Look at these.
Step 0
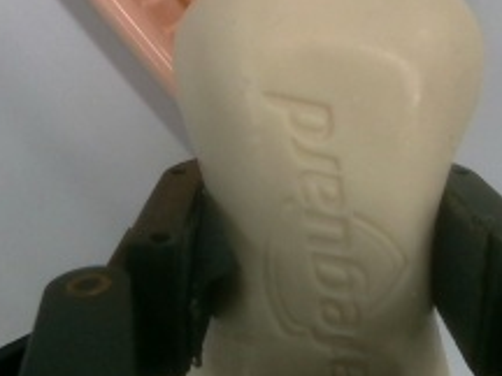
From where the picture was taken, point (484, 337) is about 7 cm away.
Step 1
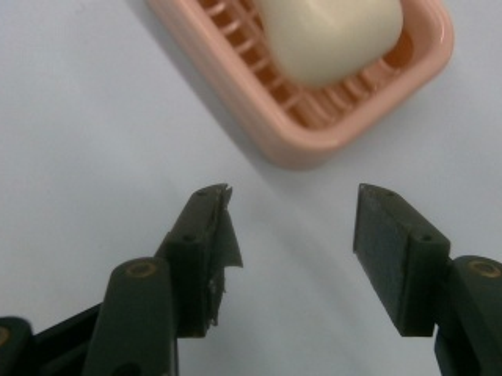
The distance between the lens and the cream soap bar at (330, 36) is 11 cm.
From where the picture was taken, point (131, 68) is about 15 cm away.
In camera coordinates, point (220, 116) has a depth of 15 cm.
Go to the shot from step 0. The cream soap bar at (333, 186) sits 8 cm from the camera.
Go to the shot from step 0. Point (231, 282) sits 9 cm from the camera.
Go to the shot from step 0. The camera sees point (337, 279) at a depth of 8 cm.
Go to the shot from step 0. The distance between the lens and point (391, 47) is 7 cm.
